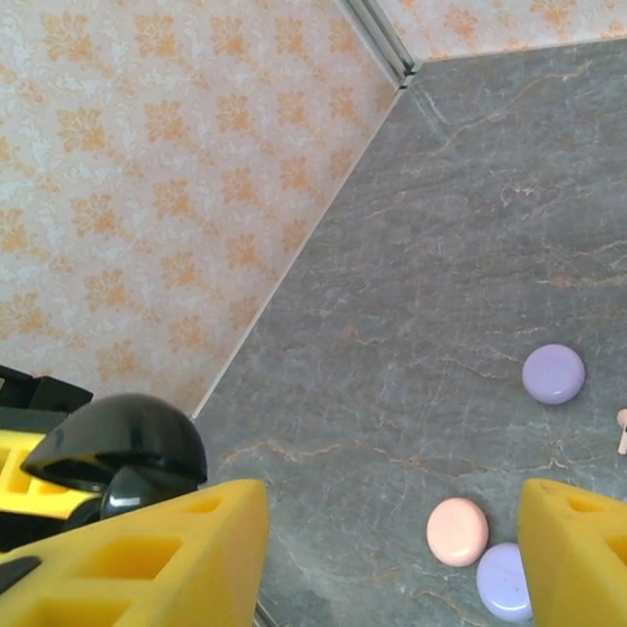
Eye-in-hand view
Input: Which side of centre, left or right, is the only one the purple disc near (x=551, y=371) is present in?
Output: right
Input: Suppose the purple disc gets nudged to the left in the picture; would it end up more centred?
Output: yes
